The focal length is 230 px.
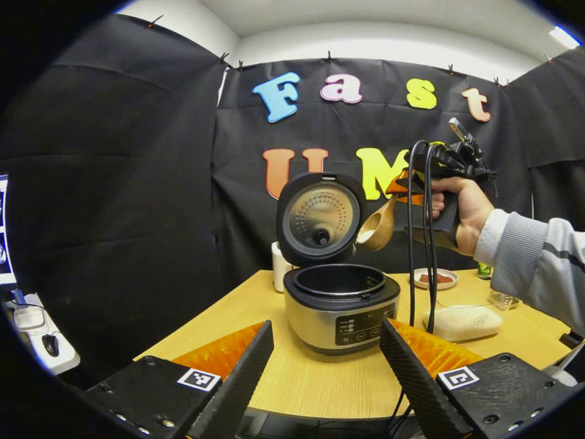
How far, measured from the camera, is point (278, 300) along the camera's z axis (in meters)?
0.674

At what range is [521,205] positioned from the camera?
708 mm

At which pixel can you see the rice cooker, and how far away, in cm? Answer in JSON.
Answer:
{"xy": [342, 307], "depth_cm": 35.2}

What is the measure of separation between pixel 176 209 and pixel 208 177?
267 mm

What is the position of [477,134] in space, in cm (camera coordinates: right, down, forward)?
(95.6, -54.3, 83.2)

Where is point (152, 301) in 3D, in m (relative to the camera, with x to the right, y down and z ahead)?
(-0.628, 0.385, 0.793)

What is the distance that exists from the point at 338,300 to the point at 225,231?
0.906 meters

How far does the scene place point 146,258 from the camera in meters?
0.804

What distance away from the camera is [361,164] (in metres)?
1.054

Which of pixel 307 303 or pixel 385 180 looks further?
pixel 385 180

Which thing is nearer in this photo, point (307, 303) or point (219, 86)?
point (307, 303)

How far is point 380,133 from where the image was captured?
1.027 m

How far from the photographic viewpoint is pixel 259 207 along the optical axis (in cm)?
113.1

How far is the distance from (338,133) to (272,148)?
0.352 metres

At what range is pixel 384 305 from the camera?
0.361 metres

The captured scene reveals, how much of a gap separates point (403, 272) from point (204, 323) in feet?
2.977

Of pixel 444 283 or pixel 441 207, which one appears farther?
pixel 444 283

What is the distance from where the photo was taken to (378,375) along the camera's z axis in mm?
285
